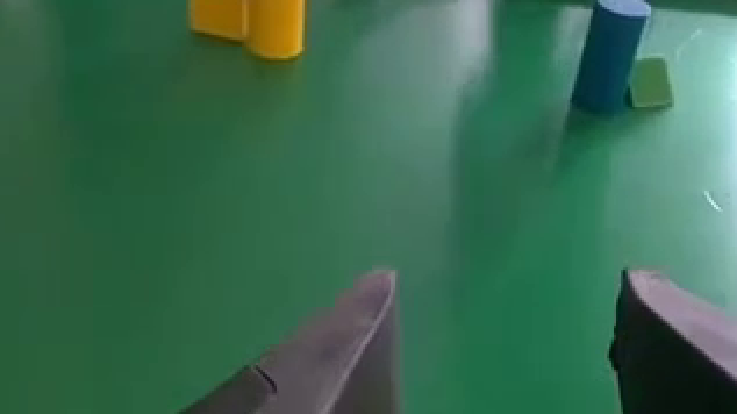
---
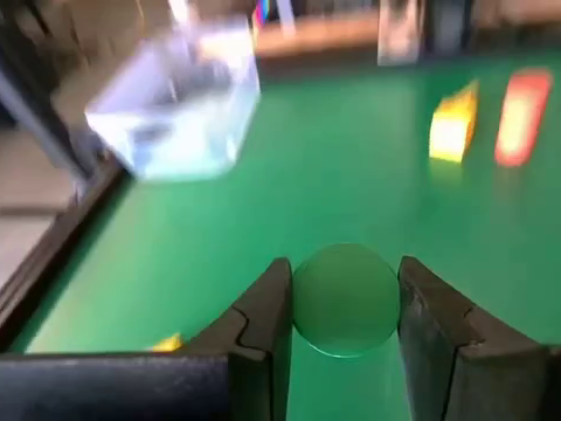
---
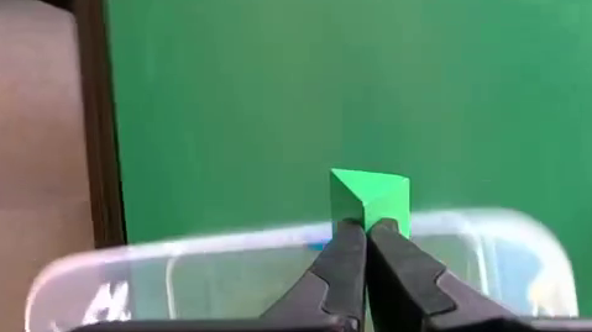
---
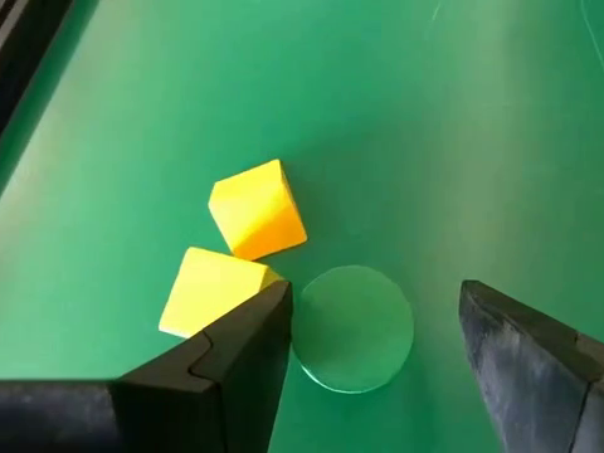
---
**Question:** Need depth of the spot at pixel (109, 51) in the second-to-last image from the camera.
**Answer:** Approximately 26.0 cm.

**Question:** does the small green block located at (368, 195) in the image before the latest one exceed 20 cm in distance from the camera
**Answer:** No

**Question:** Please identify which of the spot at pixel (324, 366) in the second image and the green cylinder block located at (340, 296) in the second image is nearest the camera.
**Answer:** Pretty sure it's the green cylinder block located at (340, 296) in the second image.

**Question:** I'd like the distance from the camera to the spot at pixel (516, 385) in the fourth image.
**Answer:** 7.5 cm or so.

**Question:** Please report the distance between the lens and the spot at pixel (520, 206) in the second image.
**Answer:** It's about 27.9 cm away.

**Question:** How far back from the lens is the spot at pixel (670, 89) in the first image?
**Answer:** Approximately 42.0 cm.

